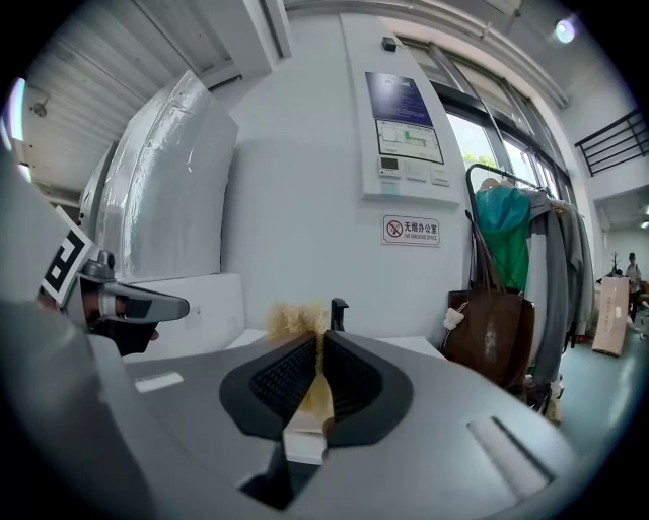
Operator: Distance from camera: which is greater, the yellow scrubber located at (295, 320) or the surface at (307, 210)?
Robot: the surface at (307, 210)
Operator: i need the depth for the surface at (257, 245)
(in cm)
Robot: 59.3 centimeters
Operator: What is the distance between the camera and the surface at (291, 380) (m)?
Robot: 0.075 meters
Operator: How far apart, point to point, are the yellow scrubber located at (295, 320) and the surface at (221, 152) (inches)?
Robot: 27.9 inches
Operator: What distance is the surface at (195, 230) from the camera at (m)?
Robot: 0.414 meters
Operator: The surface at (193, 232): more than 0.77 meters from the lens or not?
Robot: nope
